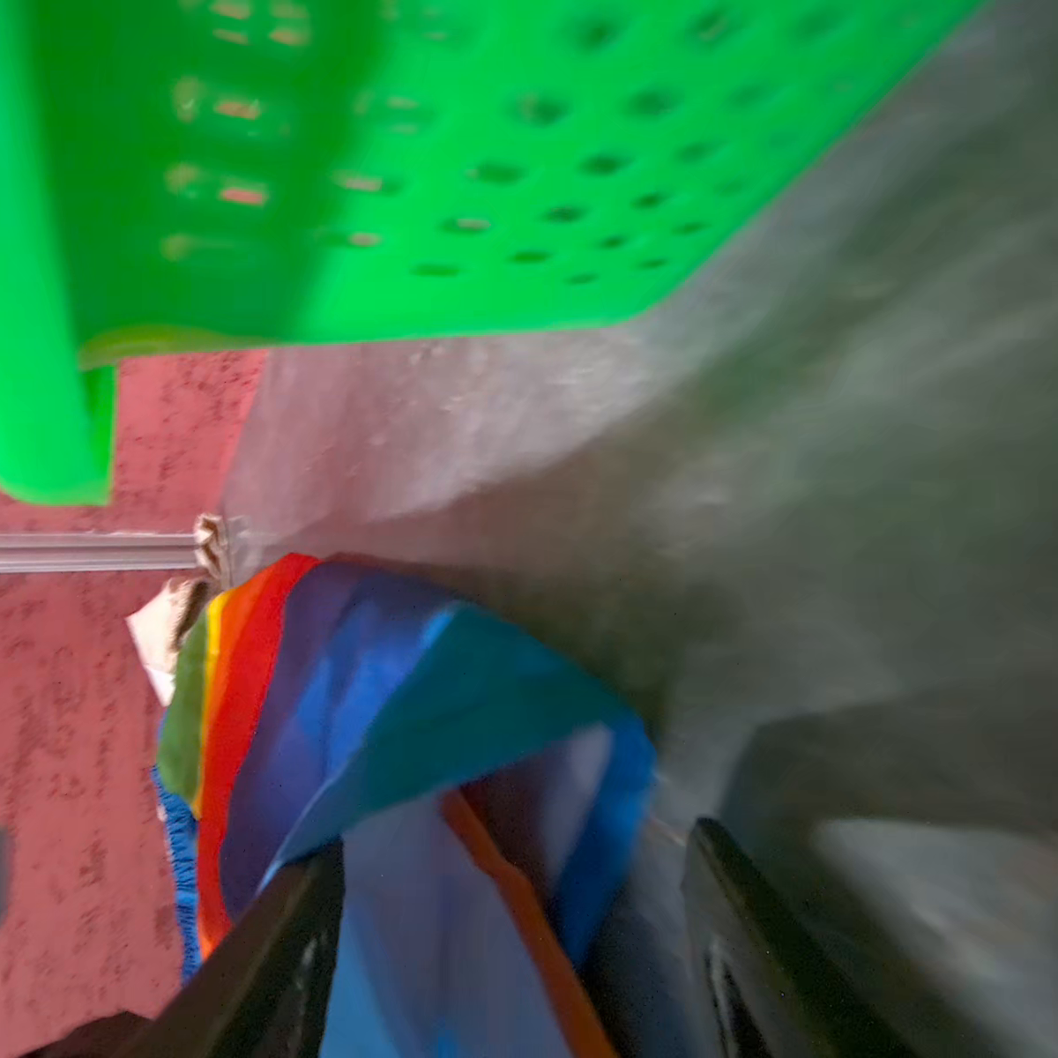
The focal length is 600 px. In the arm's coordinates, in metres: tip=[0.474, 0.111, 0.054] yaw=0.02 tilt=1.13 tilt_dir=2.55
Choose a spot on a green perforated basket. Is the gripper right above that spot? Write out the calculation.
Green perforated basket: pixel (489, 207)
Going straight down, the gripper lands at: (665, 804)
Offset right in the picture ≈ 0.028 m (measured parallel to the ground, though from here the point appears left of the landing spot)
Offset up in the picture ≈ 0.081 m
Picture right, in the arm's axes = (cos(yaw), sin(yaw)) = (cos(0.02), sin(0.02)) = (1.000, 0.020)
Picture up, in the arm's axes = (-sin(yaw), cos(yaw)) = (-0.020, 1.000)
Move = offset right × picture right + offset up × picture up = 0.028 × (1.000, 0.020) + 0.081 × (-0.020, 1.000) = (0.026, 0.082) m
Goal = tip + move = (0.474, 0.111) + (0.026, 0.082) = (0.500, 0.193) m
Length of the move = √(0.026² + 0.082²) = 0.086 m
Lined up (within 0.02 m)? 0.086 ≥ 0.02, so no
